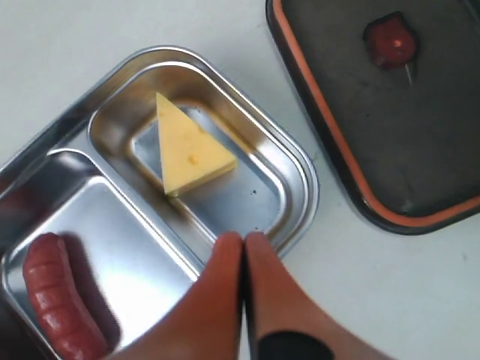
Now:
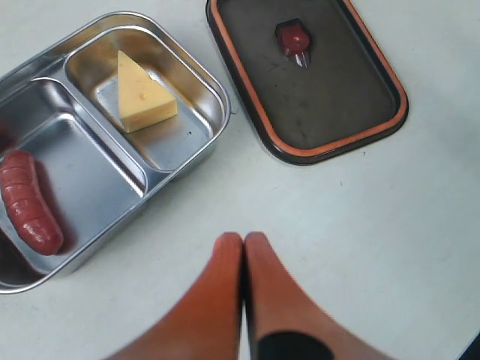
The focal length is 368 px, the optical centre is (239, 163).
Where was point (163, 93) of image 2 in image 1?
[217, 151]
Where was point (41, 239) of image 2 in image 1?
[81, 357]
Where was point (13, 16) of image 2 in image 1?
[21, 38]
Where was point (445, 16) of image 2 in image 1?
out of view
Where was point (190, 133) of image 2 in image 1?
[254, 192]
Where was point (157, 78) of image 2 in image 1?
[204, 118]
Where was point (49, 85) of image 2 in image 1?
[71, 156]
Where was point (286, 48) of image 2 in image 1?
[380, 57]
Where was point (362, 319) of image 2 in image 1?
out of view
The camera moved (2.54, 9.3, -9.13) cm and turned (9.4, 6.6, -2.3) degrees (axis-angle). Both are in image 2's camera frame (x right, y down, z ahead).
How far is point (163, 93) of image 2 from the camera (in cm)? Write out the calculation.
Same point in image 1: (217, 151)
Lens distortion: small
With the camera's turn undone = (217, 151) rotated by (-9.4, -6.6, 2.3) degrees = (173, 210)
Parallax in y = 210 - 93 = 117 px
Pixels from centre = 210 - 163 = 47 px
Depth = (focal length × move down - pixels from centre × move ahead) / parallax = (368 × 9.3 - 47 × (-9.13)) / 117 = (3422.4 - (-429.11)) / 117 = 3851.51 / 117 = 32.9 cm
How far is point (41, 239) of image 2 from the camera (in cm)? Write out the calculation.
Same point in image 1: (81, 357)
Lens distortion: small
With the camera's turn undone = (81, 357) rotated by (-9.4, -6.6, 2.3) degrees = (-5, 450)
Parallax in y = 450 - 239 = 211 px
Pixels from centre = 450 - 163 = 287 px
Depth = (focal length × move down - pixels from centre × move ahead) / parallax = (368 × 9.3 - 287 × (-9.13)) / 211 = (3422.4 - (-2620.31)) / 211 = 6042.71 / 211 = 28.6 cm
